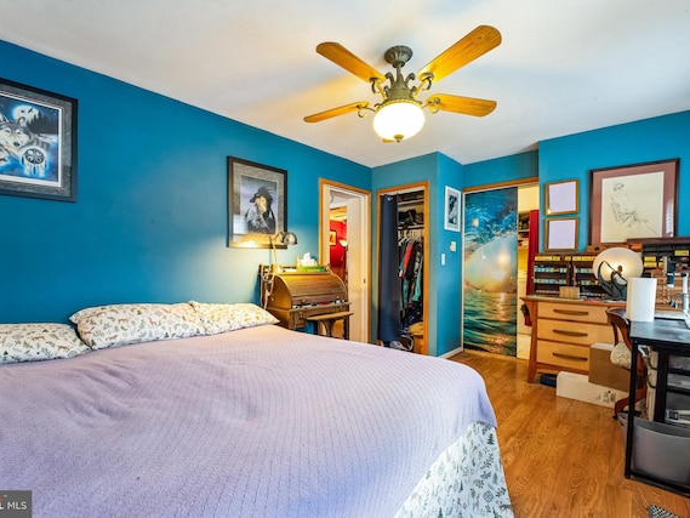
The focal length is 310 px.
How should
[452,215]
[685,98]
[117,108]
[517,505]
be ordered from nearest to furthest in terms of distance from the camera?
[517,505] → [117,108] → [685,98] → [452,215]

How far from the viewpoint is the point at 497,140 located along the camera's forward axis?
332 centimetres

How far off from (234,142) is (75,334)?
6.15ft

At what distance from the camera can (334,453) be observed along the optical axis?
0.75 meters

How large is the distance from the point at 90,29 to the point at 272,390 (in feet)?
7.12

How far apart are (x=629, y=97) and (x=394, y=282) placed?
8.80ft

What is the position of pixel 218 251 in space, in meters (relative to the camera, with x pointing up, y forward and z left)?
(0.06, 2.65, 1.08)

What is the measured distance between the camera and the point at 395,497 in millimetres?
800

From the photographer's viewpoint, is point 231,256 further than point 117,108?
Yes

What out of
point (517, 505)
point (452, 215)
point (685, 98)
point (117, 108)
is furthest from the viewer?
point (452, 215)

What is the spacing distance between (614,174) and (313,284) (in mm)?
2972

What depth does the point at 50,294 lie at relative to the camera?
6.08 ft

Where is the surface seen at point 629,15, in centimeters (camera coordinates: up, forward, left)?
(125, 165, -146)

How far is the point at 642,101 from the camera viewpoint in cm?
255

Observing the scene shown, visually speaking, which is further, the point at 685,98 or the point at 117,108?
the point at 685,98

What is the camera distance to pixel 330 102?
2.51 meters

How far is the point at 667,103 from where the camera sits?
102 inches

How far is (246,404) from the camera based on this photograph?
1034mm

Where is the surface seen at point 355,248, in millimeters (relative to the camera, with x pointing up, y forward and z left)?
(154, 4342, -144)

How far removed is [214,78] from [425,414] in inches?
95.2

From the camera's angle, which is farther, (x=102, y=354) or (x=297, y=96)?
(x=297, y=96)

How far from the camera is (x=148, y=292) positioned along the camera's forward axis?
7.34 feet

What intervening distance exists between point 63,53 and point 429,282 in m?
3.62
